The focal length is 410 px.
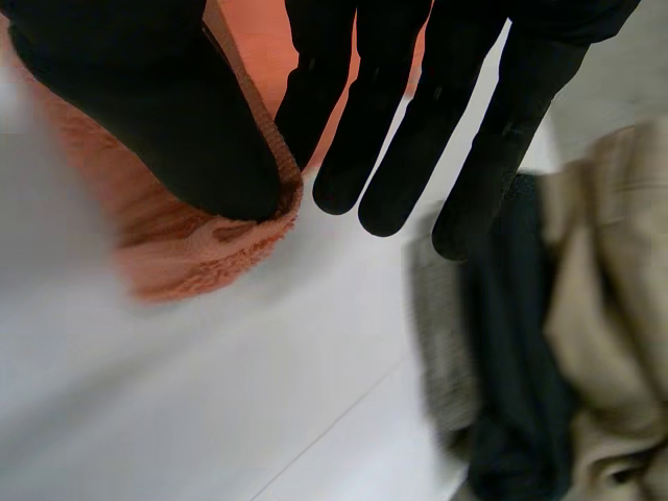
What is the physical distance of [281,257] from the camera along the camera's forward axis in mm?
236

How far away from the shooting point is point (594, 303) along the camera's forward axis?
0.755 feet

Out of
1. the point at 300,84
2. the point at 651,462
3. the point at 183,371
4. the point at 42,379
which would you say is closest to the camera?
the point at 300,84

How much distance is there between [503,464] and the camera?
267 mm

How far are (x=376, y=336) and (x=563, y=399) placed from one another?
0.120m

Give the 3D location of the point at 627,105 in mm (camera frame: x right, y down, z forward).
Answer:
(384, -183, 526)

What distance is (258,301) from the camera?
222 millimetres

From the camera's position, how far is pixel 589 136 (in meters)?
0.566

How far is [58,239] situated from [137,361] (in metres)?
0.060

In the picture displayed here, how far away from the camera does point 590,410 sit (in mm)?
251

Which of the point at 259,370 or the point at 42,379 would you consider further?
the point at 259,370

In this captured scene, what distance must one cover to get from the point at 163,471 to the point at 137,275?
0.087 m

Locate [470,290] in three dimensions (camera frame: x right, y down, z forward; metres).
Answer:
(0.095, 0.030, 0.280)

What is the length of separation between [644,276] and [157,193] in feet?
0.796

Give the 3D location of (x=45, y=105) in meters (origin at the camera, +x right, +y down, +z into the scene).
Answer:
(-0.115, -0.057, 0.164)

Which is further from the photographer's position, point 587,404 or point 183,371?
point 587,404

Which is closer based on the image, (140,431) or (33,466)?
(33,466)

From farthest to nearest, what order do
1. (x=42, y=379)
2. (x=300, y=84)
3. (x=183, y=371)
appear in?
(x=183, y=371) → (x=42, y=379) → (x=300, y=84)

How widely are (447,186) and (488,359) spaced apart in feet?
0.524

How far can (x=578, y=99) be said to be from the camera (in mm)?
559

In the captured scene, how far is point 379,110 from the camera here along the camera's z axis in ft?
0.424

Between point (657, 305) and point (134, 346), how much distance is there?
25.2 cm

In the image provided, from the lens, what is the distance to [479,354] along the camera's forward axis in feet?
0.920
